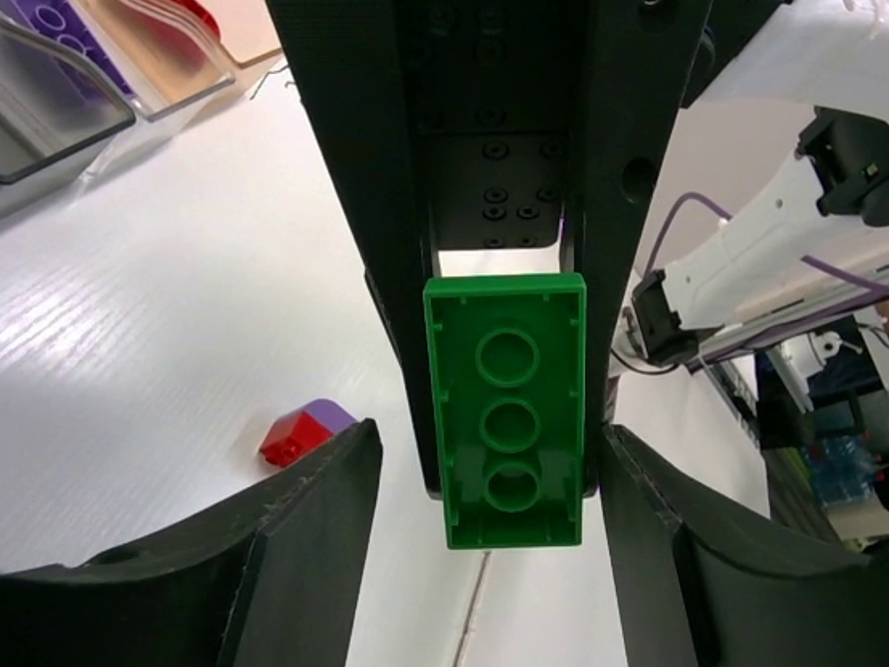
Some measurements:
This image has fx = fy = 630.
**Question:** If they were exactly equal in size, which would fill more of the frame: the purple lego @ (34, 8) or the long dark green lego @ (505, 333)?
Options: the purple lego | the long dark green lego
**Answer:** the long dark green lego

**Question:** Tearing strips off a print of this image starting at its bottom, which of the purple lego @ (34, 8) or the long dark green lego @ (505, 333) is torn away first?
Options: the long dark green lego | the purple lego
**Answer:** the long dark green lego

**Question:** When the long dark green lego @ (505, 333) is spotted after the purple lego @ (34, 8) during a straight side-to-side glance across the photo, toward which side, left or right, is the glance moving?
Options: left | right
**Answer:** right

**Question:** To push the long dark green lego @ (505, 333) away from the purple lego @ (34, 8), which side of the long dark green lego @ (505, 333) does my hand go on, right or left, from the camera's view?
Options: right | left
**Answer:** left

